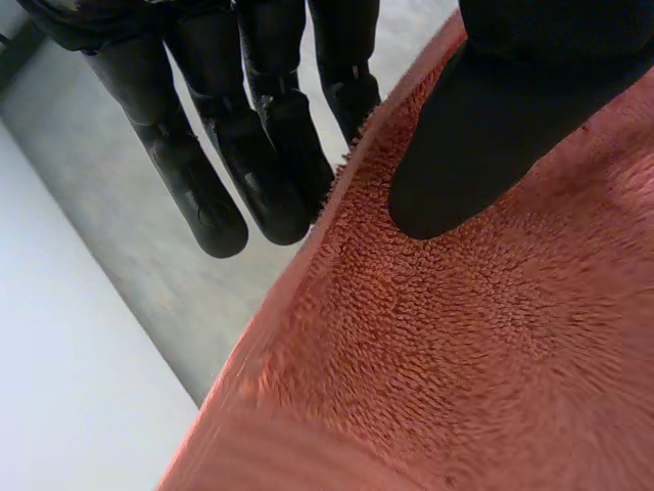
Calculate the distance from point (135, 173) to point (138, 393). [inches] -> Best guess: 14.7 inches.
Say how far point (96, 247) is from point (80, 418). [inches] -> My estimate is 12.7 inches.
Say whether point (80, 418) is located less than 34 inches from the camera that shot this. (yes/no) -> Yes.
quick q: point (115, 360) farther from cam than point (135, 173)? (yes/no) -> No.
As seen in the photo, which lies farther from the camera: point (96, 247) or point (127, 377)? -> Point (96, 247) is farther.
